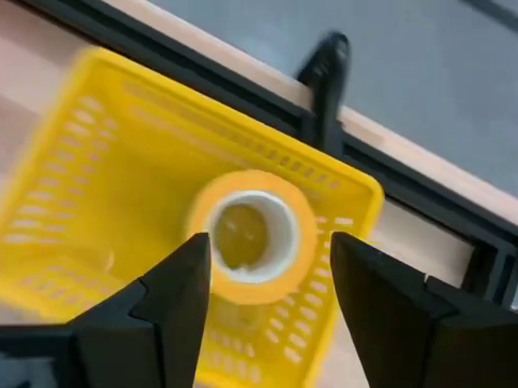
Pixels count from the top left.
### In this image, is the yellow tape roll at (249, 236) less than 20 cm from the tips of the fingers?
Yes.

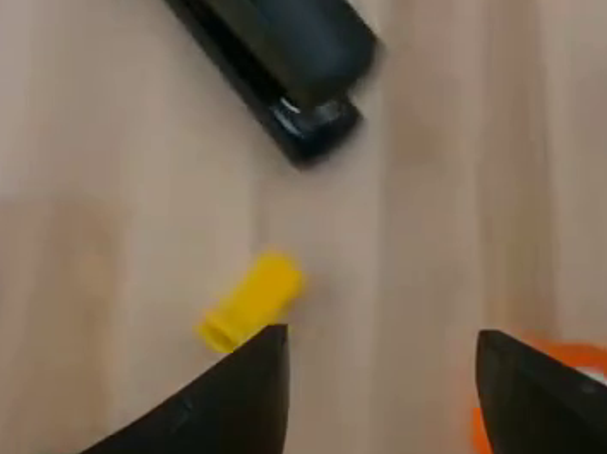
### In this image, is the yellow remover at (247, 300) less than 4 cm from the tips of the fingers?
No.

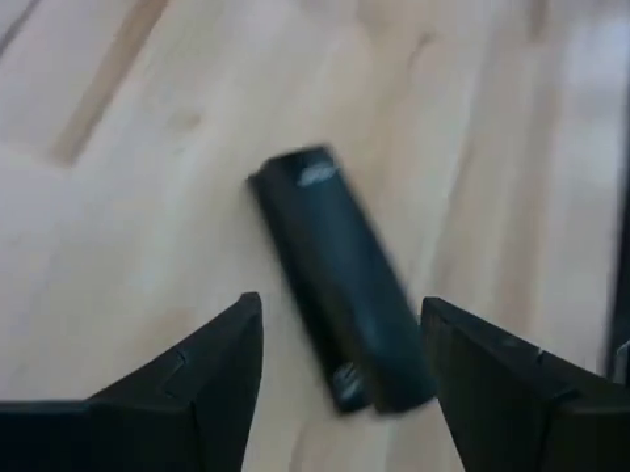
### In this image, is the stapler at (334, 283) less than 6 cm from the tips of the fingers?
Yes.

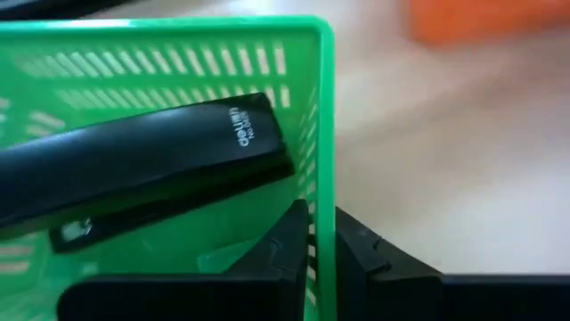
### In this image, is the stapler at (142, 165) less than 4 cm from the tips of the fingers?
No.

